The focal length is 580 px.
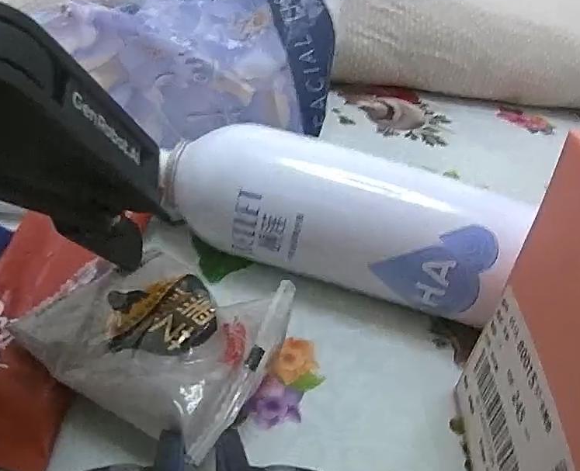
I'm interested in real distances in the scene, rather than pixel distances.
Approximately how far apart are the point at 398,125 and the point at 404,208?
189 mm

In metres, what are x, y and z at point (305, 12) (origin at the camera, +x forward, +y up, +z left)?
(0.273, 0.111, -0.011)

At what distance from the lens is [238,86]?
0.264 metres

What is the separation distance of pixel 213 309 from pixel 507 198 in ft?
0.456

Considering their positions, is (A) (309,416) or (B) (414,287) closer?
(A) (309,416)

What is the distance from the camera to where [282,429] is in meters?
0.195

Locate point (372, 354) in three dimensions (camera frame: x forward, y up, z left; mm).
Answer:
(230, -47, -34)

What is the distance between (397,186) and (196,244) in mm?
97

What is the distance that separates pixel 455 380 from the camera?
22.7cm

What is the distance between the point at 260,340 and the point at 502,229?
114 mm

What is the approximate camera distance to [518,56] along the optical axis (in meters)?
0.445

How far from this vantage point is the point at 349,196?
0.743 feet

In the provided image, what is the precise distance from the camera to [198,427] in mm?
145

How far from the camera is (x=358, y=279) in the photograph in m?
0.234

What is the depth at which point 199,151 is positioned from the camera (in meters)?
0.243

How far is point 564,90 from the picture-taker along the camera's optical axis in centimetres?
47.0

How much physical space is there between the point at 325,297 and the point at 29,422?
13.5 centimetres

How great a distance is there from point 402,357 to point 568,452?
106 millimetres

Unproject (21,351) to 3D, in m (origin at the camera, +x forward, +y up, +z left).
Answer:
(0.187, -0.041, 0.096)

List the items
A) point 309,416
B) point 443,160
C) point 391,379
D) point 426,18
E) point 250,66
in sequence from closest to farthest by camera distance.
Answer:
point 309,416 < point 391,379 < point 250,66 < point 443,160 < point 426,18

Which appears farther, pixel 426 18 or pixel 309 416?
pixel 426 18

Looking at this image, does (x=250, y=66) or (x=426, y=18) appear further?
(x=426, y=18)

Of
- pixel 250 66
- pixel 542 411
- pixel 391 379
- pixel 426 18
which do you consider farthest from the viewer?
pixel 426 18
